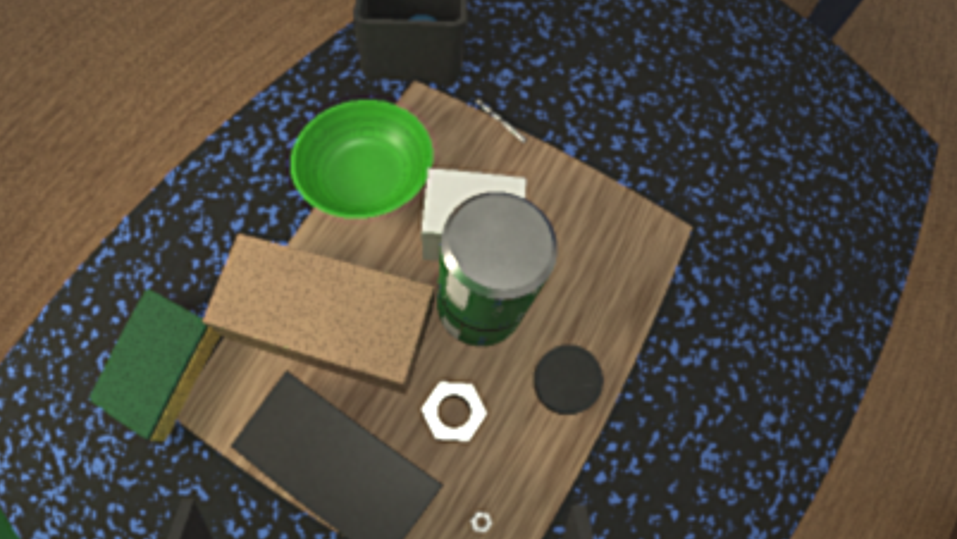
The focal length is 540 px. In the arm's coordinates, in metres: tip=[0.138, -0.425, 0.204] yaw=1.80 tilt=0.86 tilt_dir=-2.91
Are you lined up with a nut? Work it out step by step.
Nut: pixel (454, 394)
Going straight down, the gripper lands at: (408, 493)
Gap right in the picture ~ 0.031 m
Gap up in the picture ~ 0.068 m
Picture right, in the arm's axes = (cos(yaw), sin(yaw)) = (cos(1.80), sin(1.80)) = (-0.227, 0.974)
Picture up, in the arm's axes = (-sin(yaw), cos(yaw)) = (-0.974, -0.227)
Move = gap right * picture right + gap up * picture up = 0.031 * (-0.227, 0.974) + 0.068 * (-0.974, -0.227) = (-0.073, 0.015) m
Target = tip + move = (0.138, -0.425) + (-0.073, 0.015) = (0.065, -0.410) m
Length of the move = sqrt((-0.073)**2 + 0.015**2) = 0.075 m
Lined up (within 0.02 m)? 0.075 >= 0.02, so no
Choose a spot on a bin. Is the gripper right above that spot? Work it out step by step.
Bin: pixel (409, 39)
Going straight down, the gripper lands at: (408, 493)
Gap right in the picture ~ -0.003 m
Gap up in the picture ~ 0.359 m
Picture right, in the arm's axes = (cos(yaw), sin(yaw)) = (cos(1.80), sin(1.80)) = (-0.227, 0.974)
Picture up, in the arm's axes = (-sin(yaw), cos(yaw)) = (-0.974, -0.227)
Move = gap right * picture right + gap up * picture up = -0.003 * (-0.227, 0.974) + 0.359 * (-0.974, -0.227) = (-0.349, -0.084) m
Target = tip + move = (0.138, -0.425) + (-0.349, -0.084) = (-0.211, -0.509) m
Length of the move = sqrt((-0.349)**2 + (-0.084)**2) = 0.359 m
Lined up (within 0.02 m)? 0.359 >= 0.02, so no
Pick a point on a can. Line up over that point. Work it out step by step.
Can: pixel (492, 265)
Going straight down, the gripper lands at: (408, 493)
Gap right in the picture ~ 0.047 m
Gap up in the picture ~ 0.123 m
Picture right, in the arm's axes = (cos(yaw), sin(yaw)) = (cos(1.80), sin(1.80)) = (-0.227, 0.974)
Picture up, in the arm's axes = (-sin(yaw), cos(yaw)) = (-0.974, -0.227)
Move = gap right * picture right + gap up * picture up = 0.047 * (-0.227, 0.974) + 0.123 * (-0.974, -0.227) = (-0.130, 0.018) m
Target = tip + move = (0.138, -0.425) + (-0.130, 0.018) = (0.008, -0.407) m
Length of the move = sqrt((-0.130)**2 + 0.018**2) = 0.131 m
Lined up already (within 0.02 m)? 0.131 >= 0.02, so no
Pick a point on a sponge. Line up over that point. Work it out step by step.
Sponge: pixel (153, 366)
Going straight down, the gripper lands at: (408, 493)
Gap right in the picture ~ -0.191 m
Gap up in the picture ~ 0.084 m
Picture right, in the arm's axes = (cos(yaw), sin(yaw)) = (cos(1.80), sin(1.80)) = (-0.227, 0.974)
Picture up, in the arm's axes = (-sin(yaw), cos(yaw)) = (-0.974, -0.227)
Move = gap right * picture right + gap up * picture up = -0.191 * (-0.227, 0.974) + 0.084 * (-0.974, -0.227) = (-0.038, -0.205) m
Target = tip + move = (0.138, -0.425) + (-0.038, -0.205) = (0.100, -0.630) m
Length of the move = sqrt((-0.038)**2 + (-0.205)**2) = 0.208 m
Lined up already (within 0.02 m)? 0.208 >= 0.02, so no
